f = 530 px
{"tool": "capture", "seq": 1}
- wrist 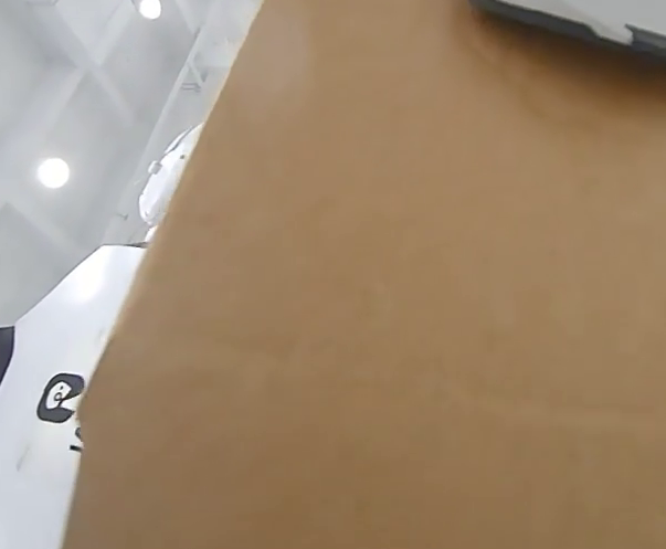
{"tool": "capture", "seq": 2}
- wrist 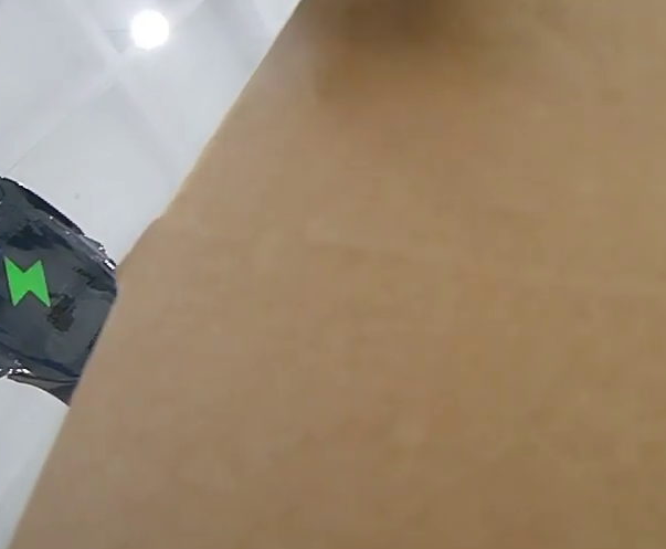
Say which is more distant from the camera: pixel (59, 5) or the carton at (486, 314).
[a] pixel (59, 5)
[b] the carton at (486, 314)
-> a
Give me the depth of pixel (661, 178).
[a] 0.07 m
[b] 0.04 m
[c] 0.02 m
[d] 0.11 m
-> a
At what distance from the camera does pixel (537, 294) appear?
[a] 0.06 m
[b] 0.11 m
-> a
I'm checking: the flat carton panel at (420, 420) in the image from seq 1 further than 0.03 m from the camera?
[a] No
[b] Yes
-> b
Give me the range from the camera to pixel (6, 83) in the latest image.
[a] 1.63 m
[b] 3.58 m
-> b
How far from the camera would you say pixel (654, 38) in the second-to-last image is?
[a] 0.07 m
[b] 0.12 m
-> a
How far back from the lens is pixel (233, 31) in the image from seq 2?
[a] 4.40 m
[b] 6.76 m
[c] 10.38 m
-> a
